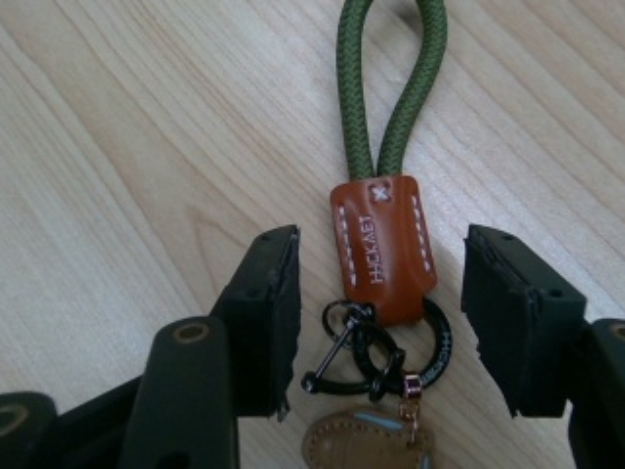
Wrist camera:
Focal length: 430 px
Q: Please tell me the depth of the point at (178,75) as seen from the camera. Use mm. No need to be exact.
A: 141 millimeters
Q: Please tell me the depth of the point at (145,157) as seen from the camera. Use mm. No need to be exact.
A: 139 millimeters
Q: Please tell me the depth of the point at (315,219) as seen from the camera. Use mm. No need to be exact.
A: 128 millimeters
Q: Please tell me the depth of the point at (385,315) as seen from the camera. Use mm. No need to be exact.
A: 112 millimeters
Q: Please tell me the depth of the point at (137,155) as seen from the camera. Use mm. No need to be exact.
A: 139 millimeters
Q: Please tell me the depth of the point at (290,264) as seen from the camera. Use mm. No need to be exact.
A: 88 millimeters
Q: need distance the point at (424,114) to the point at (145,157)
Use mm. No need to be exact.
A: 88 millimeters
